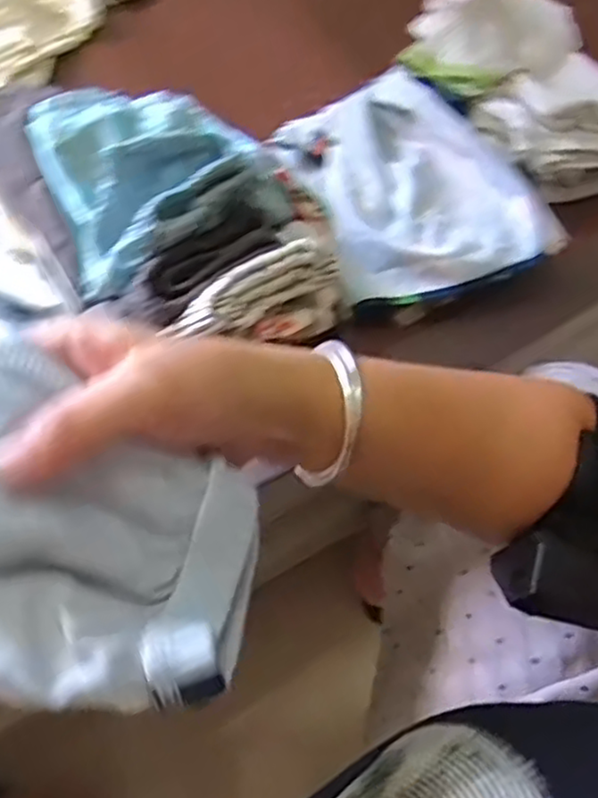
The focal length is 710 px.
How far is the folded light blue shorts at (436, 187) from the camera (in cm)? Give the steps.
Edge pixels: (388, 69), (495, 277)
True size ≈ 18.6 cm
Apparent size = sqrt((495 - 388)^2 + (277 - 69)^2) = 234 px
Distance from the camera = focal length * true size / apparent size = 710 * 18.6 / 234 = 56.4 cm
